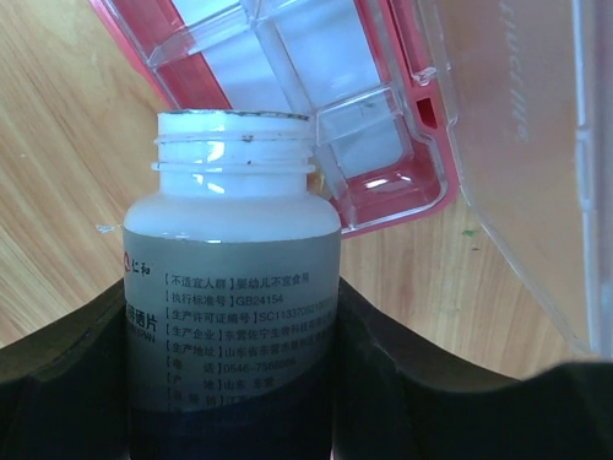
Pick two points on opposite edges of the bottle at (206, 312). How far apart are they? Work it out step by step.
Physical size ~ 4.6 cm
Opposite edges: (126, 312), (335, 312)
Size in the image = 335 - 126 = 209 px
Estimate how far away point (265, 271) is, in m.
0.091
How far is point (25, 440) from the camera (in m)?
0.065
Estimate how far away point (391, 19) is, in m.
0.113
